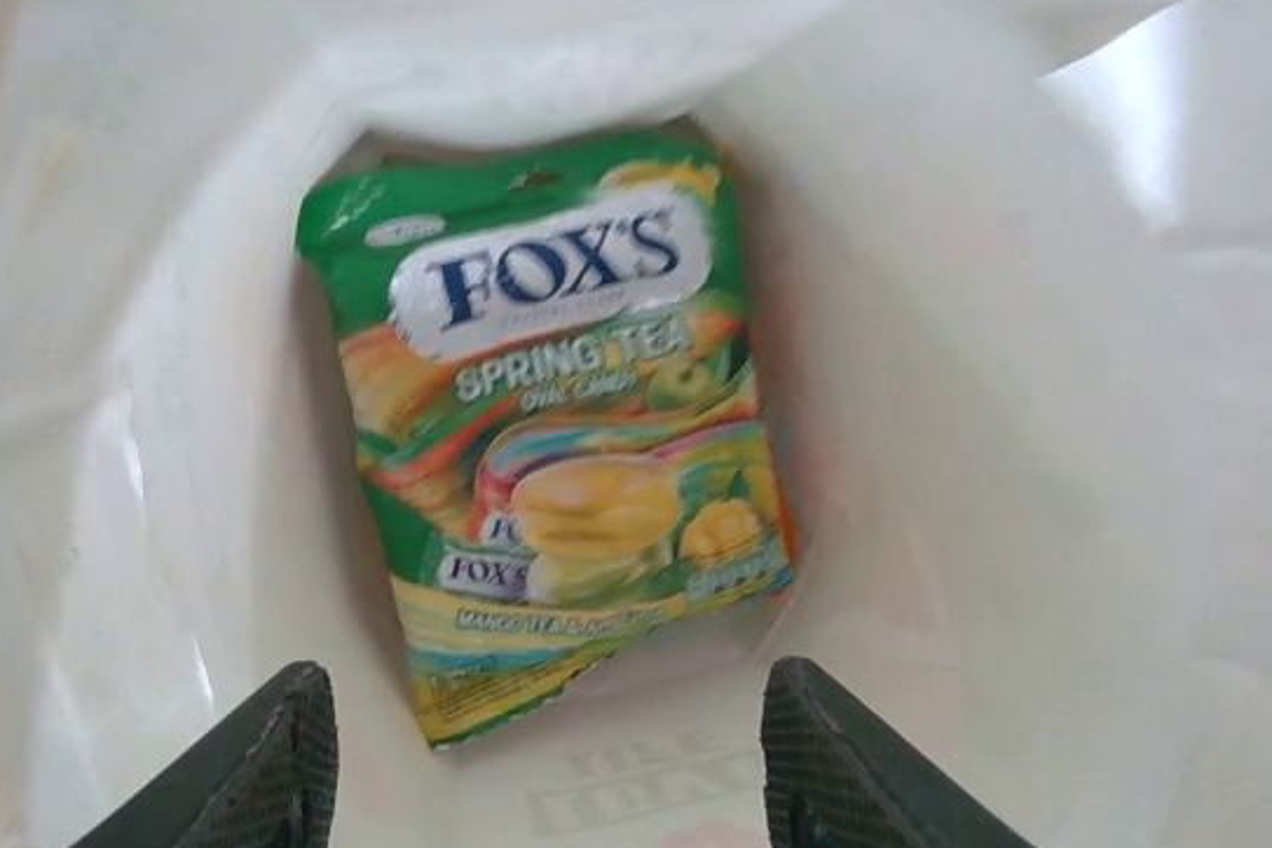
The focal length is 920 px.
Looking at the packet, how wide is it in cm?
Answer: Roughly 12.5cm.
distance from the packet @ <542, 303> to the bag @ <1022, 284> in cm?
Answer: About 13.1cm apart.
